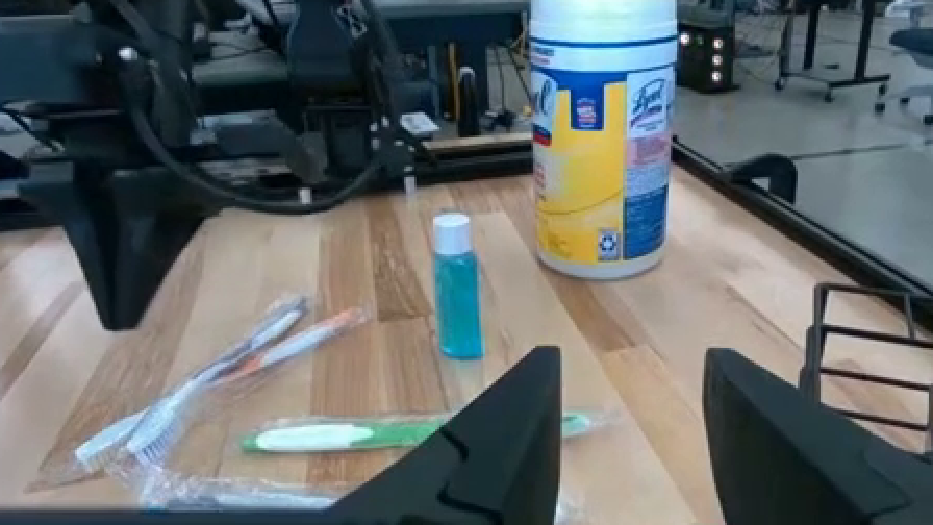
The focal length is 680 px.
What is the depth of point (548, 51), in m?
0.475
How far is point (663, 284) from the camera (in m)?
0.530
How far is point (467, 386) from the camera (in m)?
0.410
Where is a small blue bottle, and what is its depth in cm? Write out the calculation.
Position in the image: (452, 288)
Endpoints: (453, 211), (460, 358)
Span in pixels = √((460 - 453)² + (358 - 211)²) = 147 px
Physical span ≈ 9.5 cm
Depth = focal length · physical span / span in pixels = 680 · 9.5 / 147 = 43.9 cm
